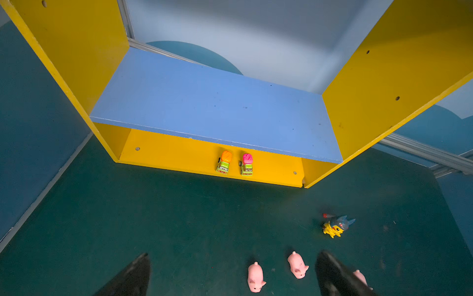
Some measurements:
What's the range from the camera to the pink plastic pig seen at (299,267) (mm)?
roughly 348 mm
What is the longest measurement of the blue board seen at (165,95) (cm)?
roughly 48 cm
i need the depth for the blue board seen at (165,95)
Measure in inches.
roughly 13 in
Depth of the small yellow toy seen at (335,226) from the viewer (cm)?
roughly 39 cm
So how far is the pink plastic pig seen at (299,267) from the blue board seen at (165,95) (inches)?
roughly 17 in
